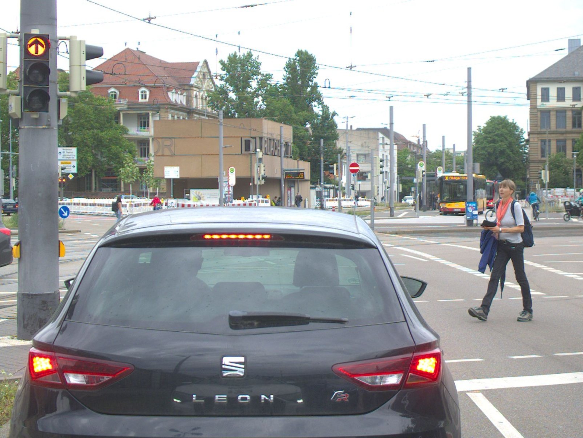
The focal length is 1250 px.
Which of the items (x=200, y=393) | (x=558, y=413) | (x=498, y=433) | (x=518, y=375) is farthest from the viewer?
(x=518, y=375)

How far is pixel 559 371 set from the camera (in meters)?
11.2

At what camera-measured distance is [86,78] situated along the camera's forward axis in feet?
43.1

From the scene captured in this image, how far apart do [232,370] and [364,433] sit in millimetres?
515

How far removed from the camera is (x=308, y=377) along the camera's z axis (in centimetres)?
434

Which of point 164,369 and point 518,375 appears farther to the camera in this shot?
point 518,375

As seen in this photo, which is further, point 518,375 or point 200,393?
point 518,375

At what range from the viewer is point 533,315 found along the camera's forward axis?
1591 centimetres

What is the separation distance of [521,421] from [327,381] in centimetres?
457

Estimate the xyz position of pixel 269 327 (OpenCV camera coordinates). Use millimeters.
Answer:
(-75, 373, 4331)

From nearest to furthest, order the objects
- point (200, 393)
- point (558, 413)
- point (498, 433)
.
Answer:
1. point (200, 393)
2. point (498, 433)
3. point (558, 413)

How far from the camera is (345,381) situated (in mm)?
4410

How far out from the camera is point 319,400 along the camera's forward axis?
14.2 feet

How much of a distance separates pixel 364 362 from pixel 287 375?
33 cm

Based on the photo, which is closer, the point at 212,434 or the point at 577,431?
the point at 212,434

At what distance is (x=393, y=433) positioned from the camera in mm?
4375

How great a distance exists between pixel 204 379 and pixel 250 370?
0.54 feet

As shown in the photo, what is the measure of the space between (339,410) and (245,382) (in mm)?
423

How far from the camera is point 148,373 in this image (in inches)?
173

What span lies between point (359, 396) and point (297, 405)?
230 mm

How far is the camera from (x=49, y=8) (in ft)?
42.6

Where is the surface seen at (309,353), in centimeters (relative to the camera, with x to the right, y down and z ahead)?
(6, 47, 436)

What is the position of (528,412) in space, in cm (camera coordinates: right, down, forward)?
(169, 137, 886)
